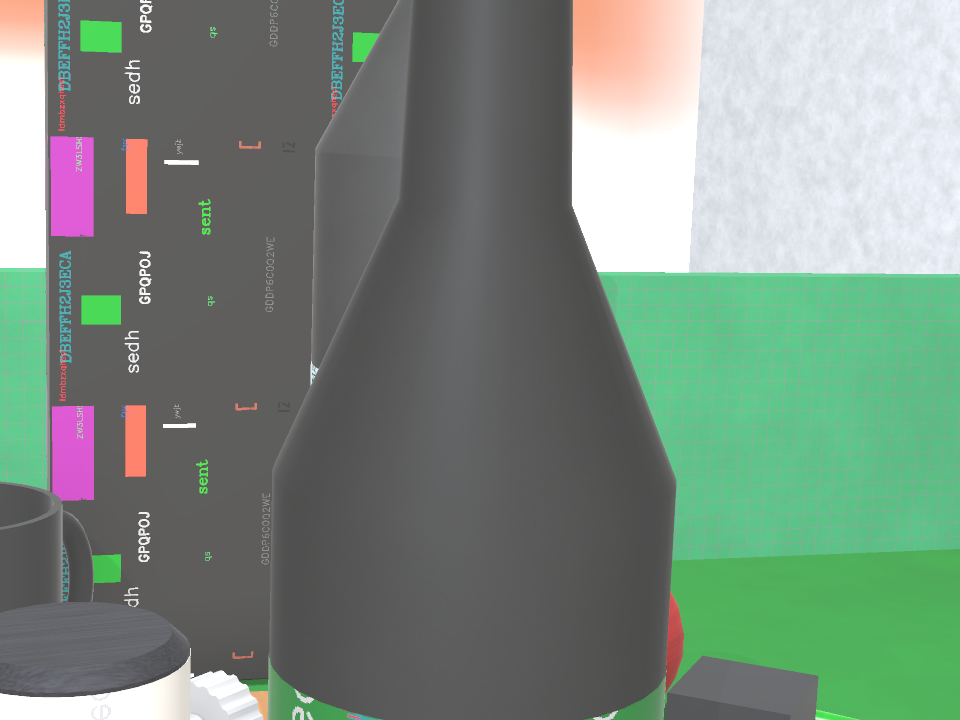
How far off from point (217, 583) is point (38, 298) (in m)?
0.319

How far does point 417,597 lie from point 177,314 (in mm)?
428

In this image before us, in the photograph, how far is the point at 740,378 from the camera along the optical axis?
1.090 metres

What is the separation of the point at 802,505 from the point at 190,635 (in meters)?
0.525

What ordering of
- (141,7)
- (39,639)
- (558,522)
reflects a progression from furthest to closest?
(141,7) → (39,639) → (558,522)

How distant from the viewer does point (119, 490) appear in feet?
2.287

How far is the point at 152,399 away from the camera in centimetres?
69.4

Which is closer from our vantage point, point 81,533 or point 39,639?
point 39,639

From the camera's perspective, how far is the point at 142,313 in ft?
2.255

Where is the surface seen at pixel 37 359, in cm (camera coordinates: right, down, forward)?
(-25.7, 0.0, 97.5)

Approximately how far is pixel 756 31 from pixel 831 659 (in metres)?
5.111

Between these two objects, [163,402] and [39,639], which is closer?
[39,639]

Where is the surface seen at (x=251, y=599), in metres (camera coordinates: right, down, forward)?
(-0.098, 0.103, 0.720)

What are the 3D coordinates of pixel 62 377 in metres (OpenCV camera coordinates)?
(-0.170, 0.007, 0.683)

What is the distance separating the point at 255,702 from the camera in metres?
0.617

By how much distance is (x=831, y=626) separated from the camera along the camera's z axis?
2.721 ft

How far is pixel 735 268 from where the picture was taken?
19.161ft

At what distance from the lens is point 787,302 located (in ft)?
3.576

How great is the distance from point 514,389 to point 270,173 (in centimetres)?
42.4

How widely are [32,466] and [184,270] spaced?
0.342 metres

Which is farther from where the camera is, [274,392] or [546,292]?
[274,392]

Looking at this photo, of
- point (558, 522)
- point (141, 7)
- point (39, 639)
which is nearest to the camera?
point (558, 522)

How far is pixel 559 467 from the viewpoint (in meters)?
0.285
